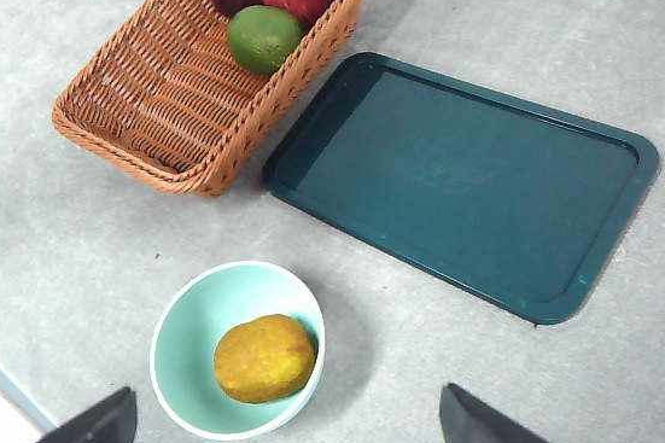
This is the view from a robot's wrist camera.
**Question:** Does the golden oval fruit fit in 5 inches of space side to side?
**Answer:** yes

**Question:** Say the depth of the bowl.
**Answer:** The camera is 15.1 inches from the bowl.

